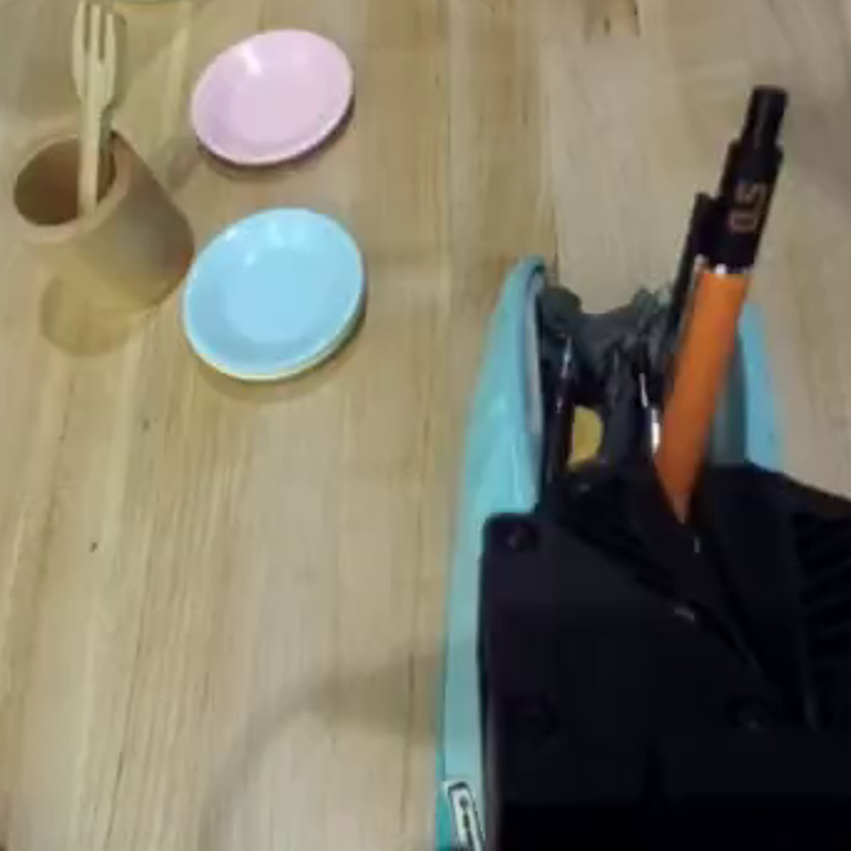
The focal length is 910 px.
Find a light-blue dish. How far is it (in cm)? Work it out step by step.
Pixel: (272, 299)
Opposite edges: (185, 294), (362, 294)
Apparent size = 362 - 185 = 177 px
Real size ~ 7.7 cm
Distance from the camera = focal length * real size / apparent size = 910 * 7.7 / 177 = 39.6 cm
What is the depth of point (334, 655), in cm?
33.1
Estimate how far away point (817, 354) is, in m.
0.348
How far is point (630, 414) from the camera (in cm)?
31.4
